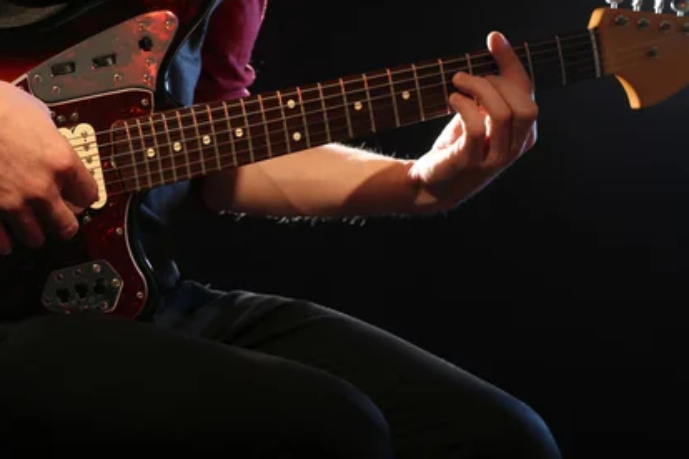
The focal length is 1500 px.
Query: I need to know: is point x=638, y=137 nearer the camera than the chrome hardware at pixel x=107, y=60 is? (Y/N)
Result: N
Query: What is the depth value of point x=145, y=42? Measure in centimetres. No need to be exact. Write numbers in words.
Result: one hundred twenty-one centimetres
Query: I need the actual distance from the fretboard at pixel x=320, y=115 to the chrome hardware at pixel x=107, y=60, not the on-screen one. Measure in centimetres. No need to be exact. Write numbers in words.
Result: nineteen centimetres
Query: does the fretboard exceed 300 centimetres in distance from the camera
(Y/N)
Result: N
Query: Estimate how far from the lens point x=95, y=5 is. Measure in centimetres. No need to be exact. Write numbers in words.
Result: one hundred twenty-one centimetres
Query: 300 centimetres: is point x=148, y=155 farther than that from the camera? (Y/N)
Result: N
